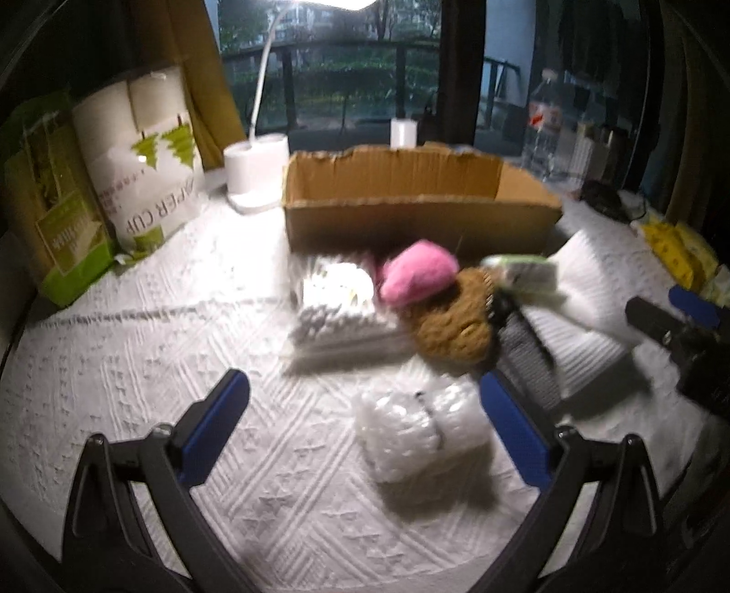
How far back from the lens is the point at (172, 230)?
276 millimetres

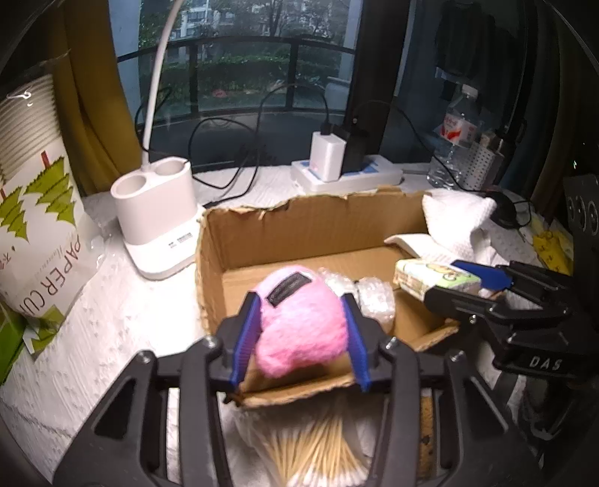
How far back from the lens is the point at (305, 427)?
95 millimetres

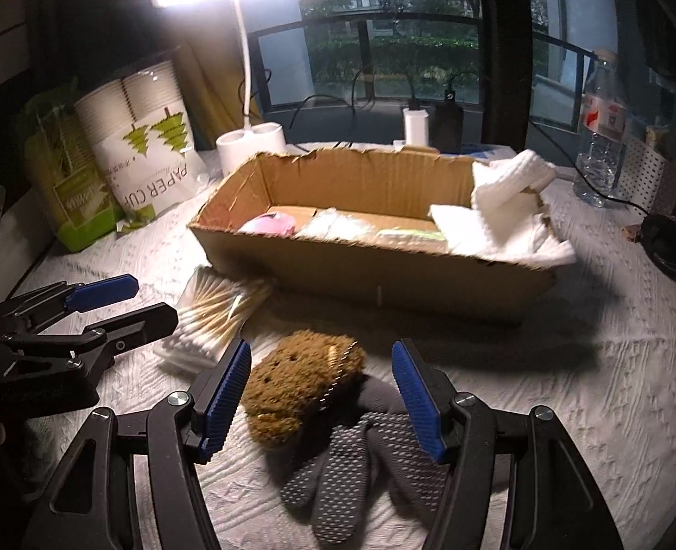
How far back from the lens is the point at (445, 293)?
171 millimetres

